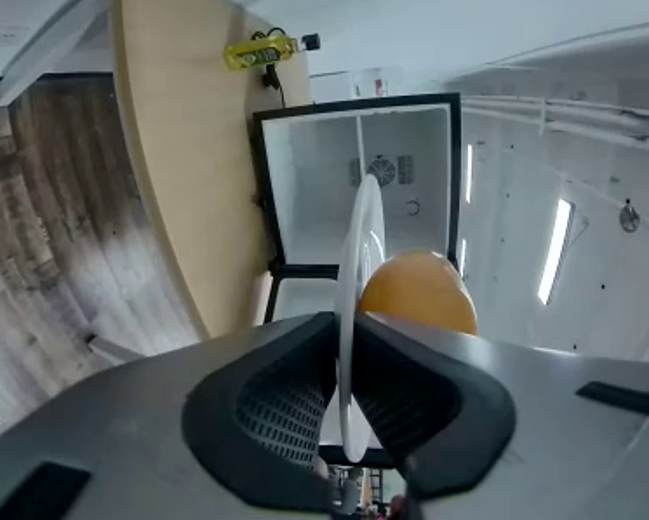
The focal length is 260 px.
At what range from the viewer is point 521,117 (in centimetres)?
208.2

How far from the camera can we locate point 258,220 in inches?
24.33

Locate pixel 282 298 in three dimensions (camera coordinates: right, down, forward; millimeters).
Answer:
(-91, 86, 593)

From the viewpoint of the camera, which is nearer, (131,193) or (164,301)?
(131,193)

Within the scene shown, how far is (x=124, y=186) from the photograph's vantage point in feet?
3.000

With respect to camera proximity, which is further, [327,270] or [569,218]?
[569,218]

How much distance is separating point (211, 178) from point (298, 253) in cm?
33.6

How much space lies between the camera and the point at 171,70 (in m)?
0.292

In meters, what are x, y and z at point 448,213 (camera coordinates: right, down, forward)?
(0.271, -0.093, 0.536)

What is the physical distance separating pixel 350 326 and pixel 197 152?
1.341 ft

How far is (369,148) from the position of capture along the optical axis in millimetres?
669

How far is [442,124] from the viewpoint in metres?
0.452

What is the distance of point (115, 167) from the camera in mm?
855

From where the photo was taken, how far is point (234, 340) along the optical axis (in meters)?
0.092

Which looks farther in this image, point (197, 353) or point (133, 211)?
point (133, 211)

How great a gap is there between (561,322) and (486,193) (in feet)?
8.047

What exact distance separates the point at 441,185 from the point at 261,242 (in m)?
0.447
